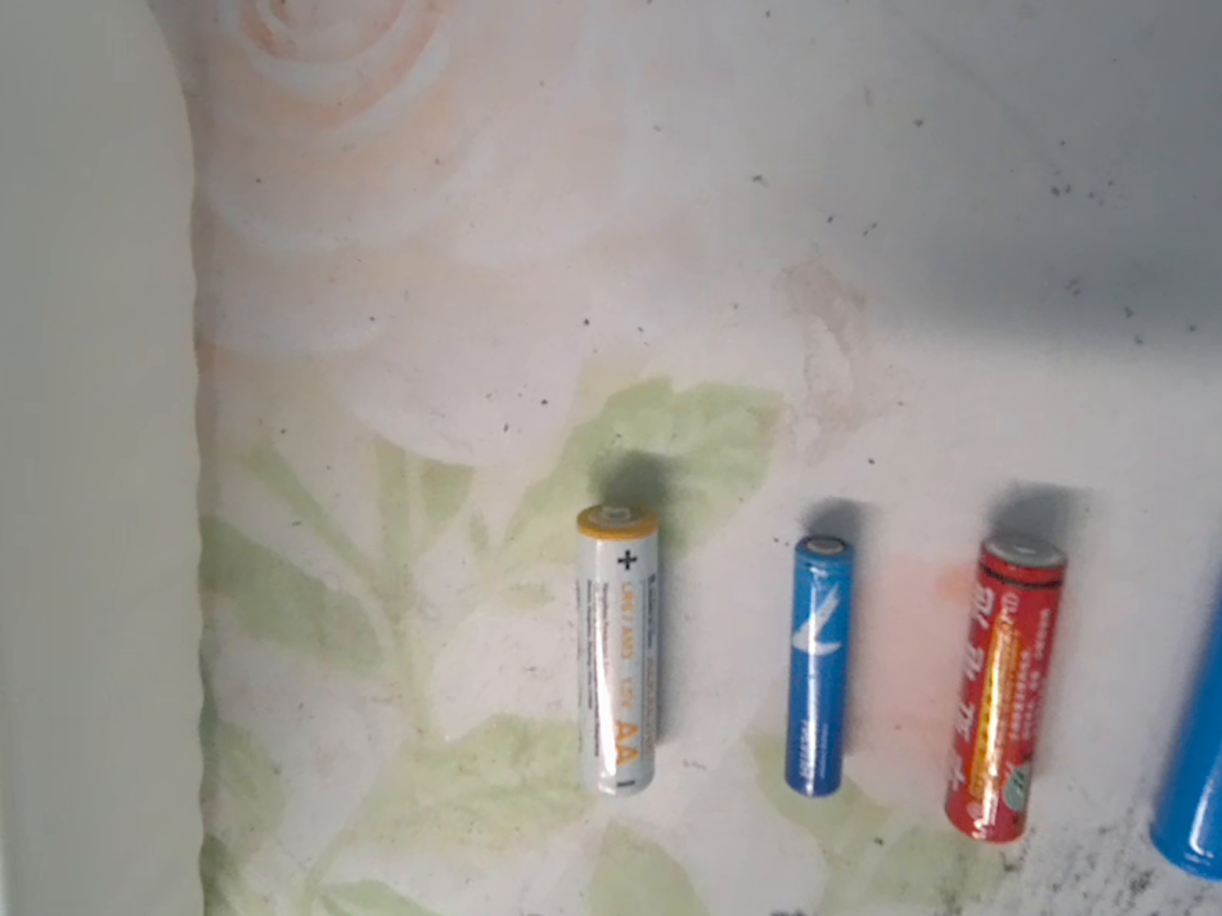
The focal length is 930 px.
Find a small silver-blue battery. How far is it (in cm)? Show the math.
Pixel: (821, 601)
Edge pixels: (813, 796), (823, 536)
Size in the image = √((823 − 813)² + (796 − 536)²) = 260 px
Physical size ≈ 4.5 cm
Depth = focal length × physical size / size in the image = 930 × 4.5 / 260 = 16.1 cm
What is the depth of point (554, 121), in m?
0.154
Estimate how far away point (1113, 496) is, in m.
0.153
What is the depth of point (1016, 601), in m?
0.148
